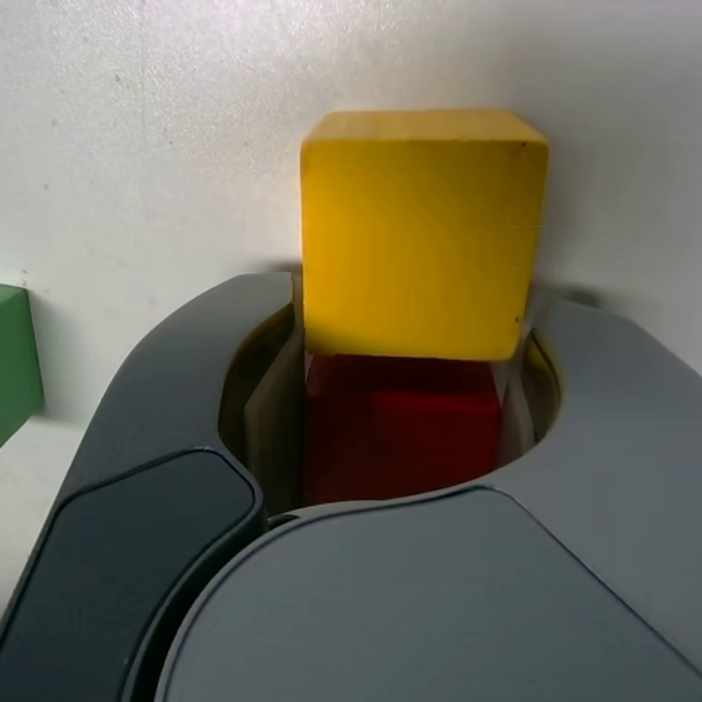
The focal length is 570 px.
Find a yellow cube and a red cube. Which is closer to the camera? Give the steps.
Yellow cube: pixel (423, 201), depth ~ 9.1 cm
Red cube: pixel (397, 427), depth ~ 11.5 cm
Comparison: 9.1 < 11.5
Closer: yellow cube
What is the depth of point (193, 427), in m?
0.081
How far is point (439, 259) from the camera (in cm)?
9.5
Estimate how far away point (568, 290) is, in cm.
13.6
